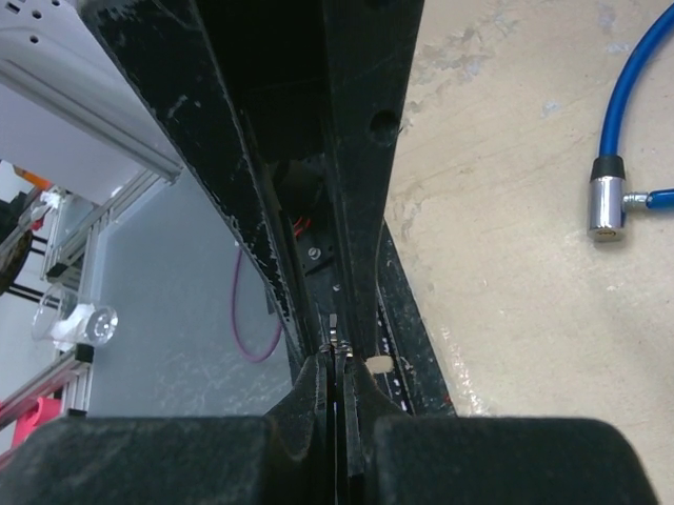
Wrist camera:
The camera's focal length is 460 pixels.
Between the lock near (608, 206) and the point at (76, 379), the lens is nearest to the lock near (608, 206).
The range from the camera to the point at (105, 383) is 684 millimetres.
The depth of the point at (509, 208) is 384 millimetres.
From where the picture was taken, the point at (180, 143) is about 109 millimetres away.
